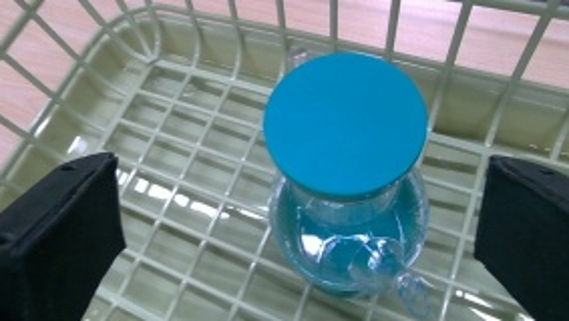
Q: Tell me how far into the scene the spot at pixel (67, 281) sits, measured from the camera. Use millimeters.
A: 73
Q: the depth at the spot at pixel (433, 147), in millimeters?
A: 243
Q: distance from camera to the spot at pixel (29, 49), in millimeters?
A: 361
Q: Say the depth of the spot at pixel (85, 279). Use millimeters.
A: 80
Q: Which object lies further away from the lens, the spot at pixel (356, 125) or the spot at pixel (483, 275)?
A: spot at pixel (483, 275)
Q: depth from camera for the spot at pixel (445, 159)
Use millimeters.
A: 239
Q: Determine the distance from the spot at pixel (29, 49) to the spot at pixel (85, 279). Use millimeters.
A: 356
